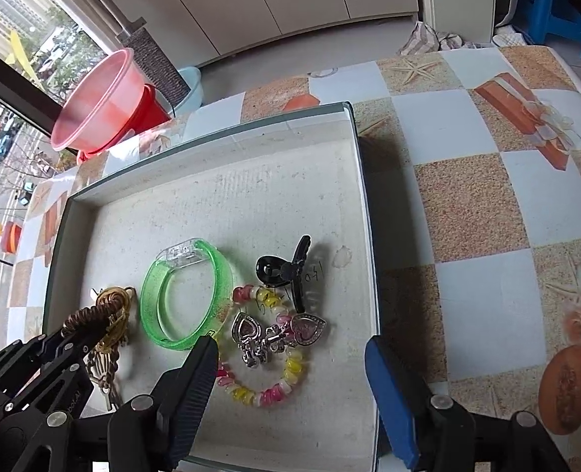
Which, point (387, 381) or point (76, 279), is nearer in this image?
point (387, 381)

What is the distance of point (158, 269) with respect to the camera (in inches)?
8.12

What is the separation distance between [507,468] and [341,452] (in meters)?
0.115

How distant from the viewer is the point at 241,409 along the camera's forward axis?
0.163 metres

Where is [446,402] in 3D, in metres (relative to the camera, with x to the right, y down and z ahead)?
(0.044, 0.046, 0.069)

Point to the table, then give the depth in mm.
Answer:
(489, 203), 160 mm

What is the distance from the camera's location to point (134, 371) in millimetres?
198

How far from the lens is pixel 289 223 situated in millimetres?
199

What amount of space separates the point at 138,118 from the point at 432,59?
2.769 ft

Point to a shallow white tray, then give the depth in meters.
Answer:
(348, 163), 0.202 meters

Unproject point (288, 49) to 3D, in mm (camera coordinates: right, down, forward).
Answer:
(-7, -811, 1159)

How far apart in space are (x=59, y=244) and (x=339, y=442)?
306 mm

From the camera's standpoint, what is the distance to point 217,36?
3.576 ft

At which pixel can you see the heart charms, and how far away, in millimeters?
(278, 331), 170 millimeters

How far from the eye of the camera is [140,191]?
0.267 meters

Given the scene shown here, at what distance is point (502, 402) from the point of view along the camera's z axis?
11.9 centimetres

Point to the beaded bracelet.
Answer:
(268, 394)

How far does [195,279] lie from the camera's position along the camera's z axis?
20.7 centimetres

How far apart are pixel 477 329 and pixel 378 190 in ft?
0.340

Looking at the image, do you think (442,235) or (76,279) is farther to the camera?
(76,279)

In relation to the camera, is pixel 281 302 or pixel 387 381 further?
pixel 281 302
